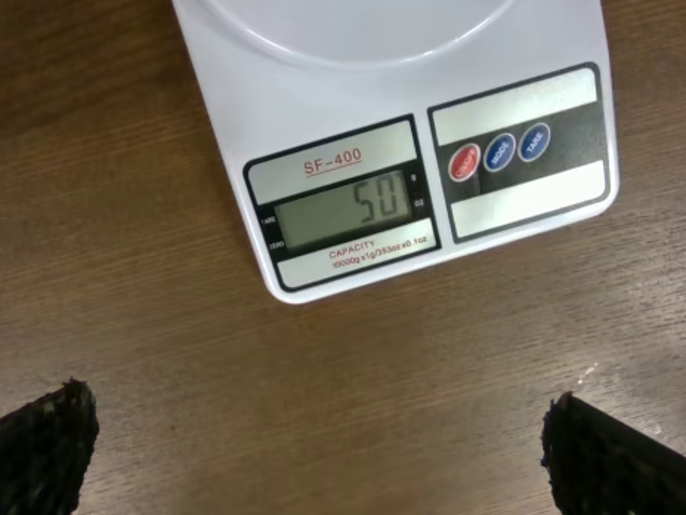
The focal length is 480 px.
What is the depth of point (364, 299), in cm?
21.7
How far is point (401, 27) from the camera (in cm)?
16.5
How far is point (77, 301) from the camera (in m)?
0.21
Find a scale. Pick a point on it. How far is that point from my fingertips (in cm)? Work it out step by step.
Where the fingertips would meet: pixel (324, 420), depth ≈ 9.5 cm
Scale: pixel (504, 145), depth ≈ 18.9 cm
Forward = object depth − fingertip depth = 18.9 − 9.5 = 9.4 cm
Right of the fingertips ≈ 7.0 cm
Down from the fingertips ≈ -7.5 cm
Straight-line distance = √(forward² + right² + down²) = √(9.4² + 7.0² + (-7.5)²) = 13.9 cm
